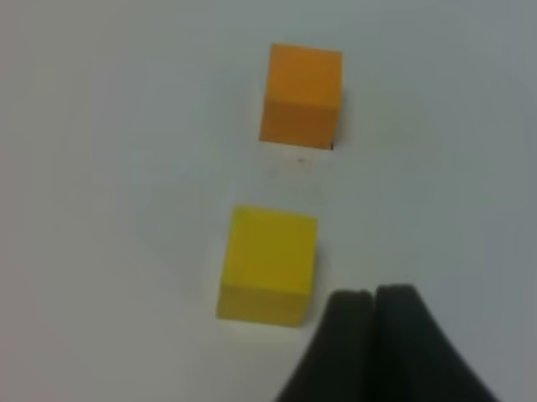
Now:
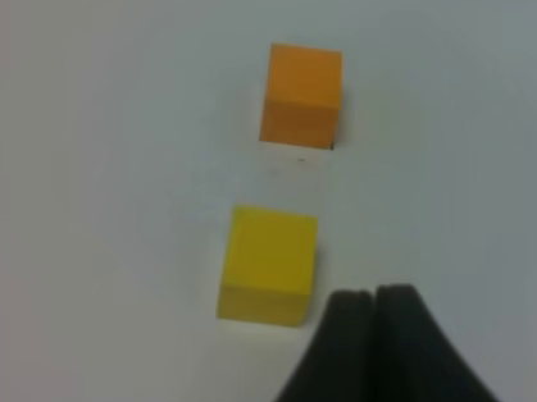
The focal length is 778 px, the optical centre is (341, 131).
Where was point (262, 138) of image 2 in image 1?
[261, 139]
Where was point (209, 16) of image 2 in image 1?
[209, 16]
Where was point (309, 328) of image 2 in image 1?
[309, 328]
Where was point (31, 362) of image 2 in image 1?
[30, 363]
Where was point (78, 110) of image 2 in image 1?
[78, 110]
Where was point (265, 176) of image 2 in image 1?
[265, 176]
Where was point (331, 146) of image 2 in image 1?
[331, 146]
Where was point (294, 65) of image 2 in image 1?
[294, 65]
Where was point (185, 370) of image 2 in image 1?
[184, 370]
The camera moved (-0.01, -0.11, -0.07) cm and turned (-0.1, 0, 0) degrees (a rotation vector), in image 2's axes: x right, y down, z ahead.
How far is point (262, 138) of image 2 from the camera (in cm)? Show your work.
Same point in image 1: (261, 139)
Lens distortion: small
Without the rotation = (261, 139) rotated by (0.1, 0, 0) degrees = (261, 138)
Shift in x = 261 - 262 = -1 px, too small to triangulate
Estimated depth: about 44.2 cm
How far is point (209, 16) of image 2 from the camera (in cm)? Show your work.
Same point in image 1: (209, 16)
Lens distortion: small
Without the rotation = (209, 16) rotated by (0.1, 0, 0) degrees = (209, 15)
Shift in y = 15 - 16 = -1 px, too small to triangulate
Estimated depth: about 49.7 cm
